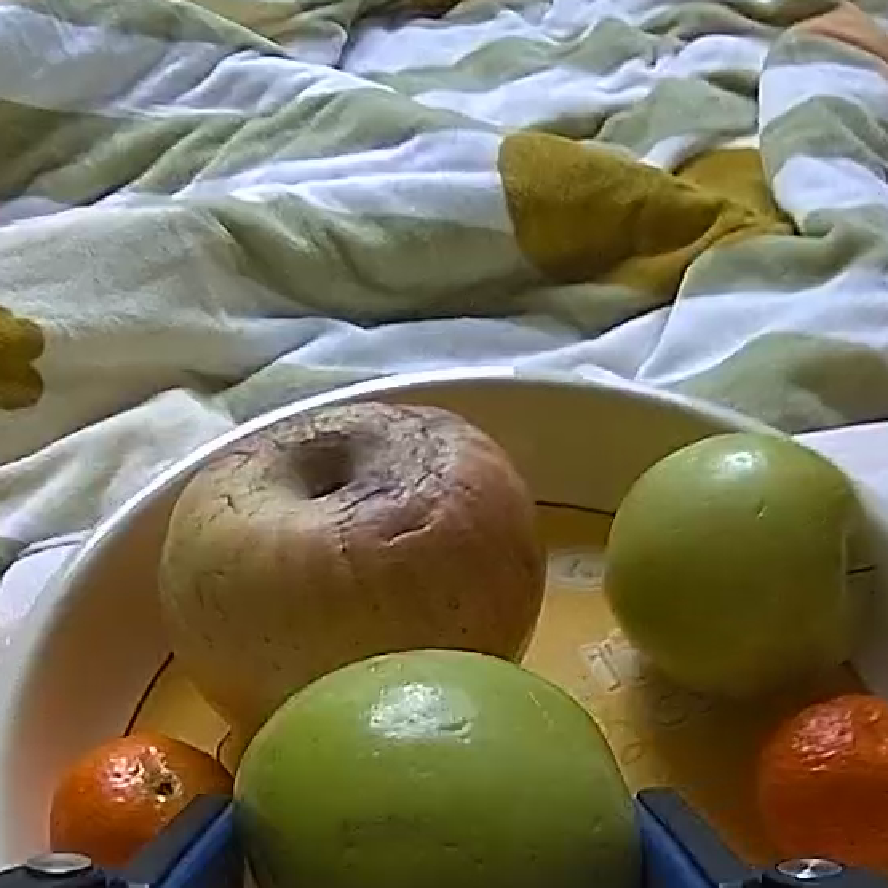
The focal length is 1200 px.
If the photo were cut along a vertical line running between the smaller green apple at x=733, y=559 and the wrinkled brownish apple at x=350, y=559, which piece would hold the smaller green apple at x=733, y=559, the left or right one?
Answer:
Right.
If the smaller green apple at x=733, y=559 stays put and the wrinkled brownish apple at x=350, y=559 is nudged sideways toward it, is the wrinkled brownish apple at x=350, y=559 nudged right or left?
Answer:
Right.
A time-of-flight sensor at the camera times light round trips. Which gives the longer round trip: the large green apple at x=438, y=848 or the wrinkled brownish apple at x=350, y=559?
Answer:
The wrinkled brownish apple.
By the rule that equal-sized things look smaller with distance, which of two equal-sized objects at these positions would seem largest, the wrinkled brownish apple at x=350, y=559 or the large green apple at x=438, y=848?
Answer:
The large green apple.
